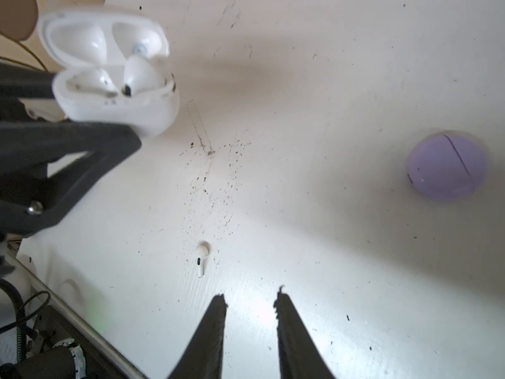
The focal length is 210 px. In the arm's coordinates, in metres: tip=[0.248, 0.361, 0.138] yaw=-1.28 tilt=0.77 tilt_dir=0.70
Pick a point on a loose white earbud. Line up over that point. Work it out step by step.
Loose white earbud: at (200, 259)
Going straight down, the gripper lands at: (294, 268)
Gap right in the picture ~ -0.103 m
Gap up in the picture ~ 0.006 m
Picture right, in the arm's axes = (cos(yaw), sin(yaw)) = (cos(-1.28), sin(-1.28)) = (0.287, -0.958)
Picture up, in the arm's axes = (-sin(yaw), cos(yaw)) = (0.958, 0.287)
Move = gap right * picture right + gap up * picture up = -0.103 * (0.287, -0.958) + 0.006 * (0.958, 0.287) = (-0.024, 0.100) m
New position = tip + move = (0.248, 0.361) + (-0.024, 0.100) = (0.224, 0.461) m
Length of the move = sqrt((-0.024)**2 + 0.100**2) = 0.103 m
Already lined up (within 0.02 m)? 0.103 >= 0.02, so no
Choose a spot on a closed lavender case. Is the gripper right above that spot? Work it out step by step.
Closed lavender case: at (445, 165)
Going straight down, the gripper lands at: (294, 268)
Gap right in the picture ~ 0.123 m
Gap up in the picture ~ 0.078 m
Picture right, in the arm's axes = (cos(yaw), sin(yaw)) = (cos(-1.28), sin(-1.28)) = (0.287, -0.958)
Picture up, in the arm's axes = (-sin(yaw), cos(yaw)) = (0.958, 0.287)
Move = gap right * picture right + gap up * picture up = 0.123 * (0.287, -0.958) + 0.078 * (0.958, 0.287) = (0.110, -0.095) m
New position = tip + move = (0.248, 0.361) + (0.110, -0.095) = (0.358, 0.266) m
Length of the move = sqrt(0.110**2 + (-0.095)**2) = 0.145 m
Lined up (within 0.02 m)? 0.145 >= 0.02, so no
